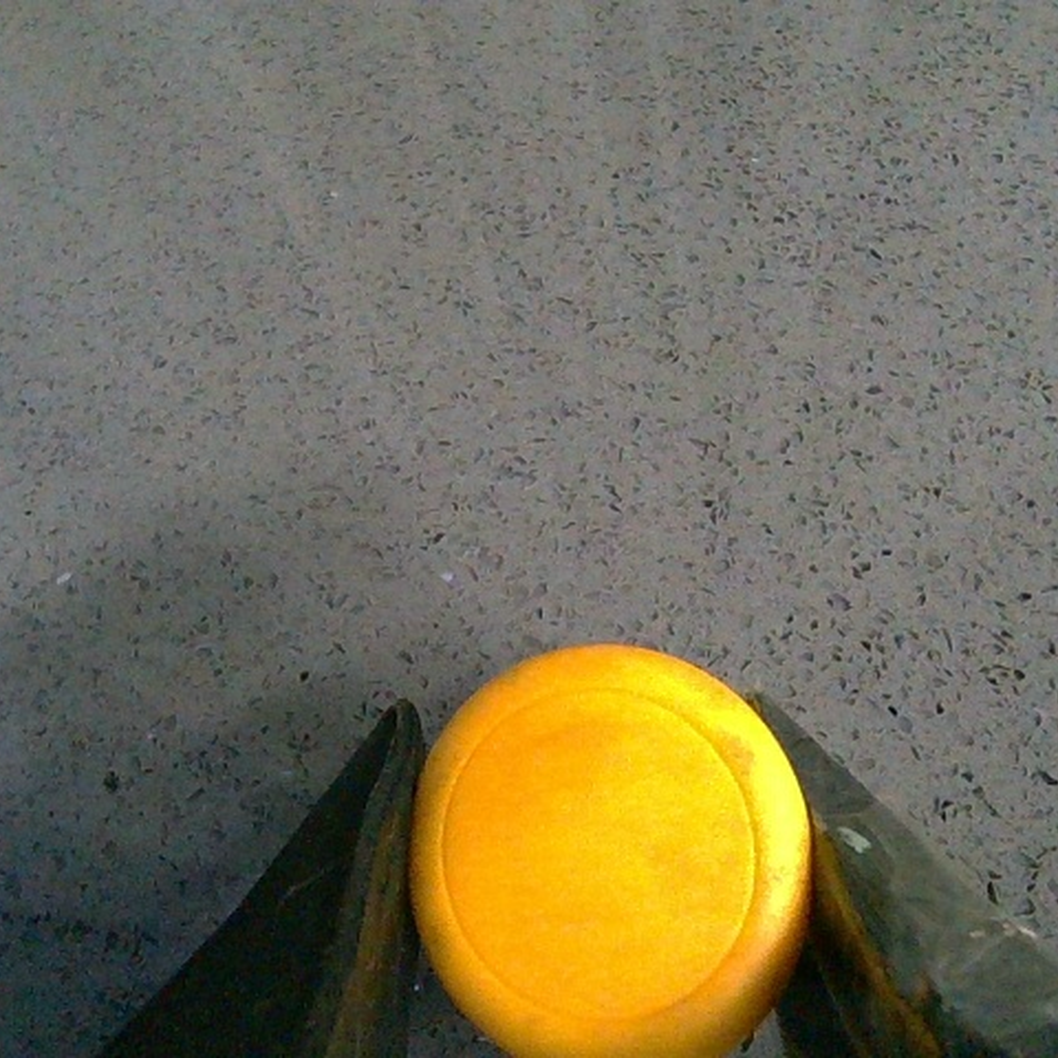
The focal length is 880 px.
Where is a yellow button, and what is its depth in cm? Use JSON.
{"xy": [613, 847], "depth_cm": 7.7}
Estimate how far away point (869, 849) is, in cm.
7.4
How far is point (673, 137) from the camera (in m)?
0.231
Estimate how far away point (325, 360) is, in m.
0.214
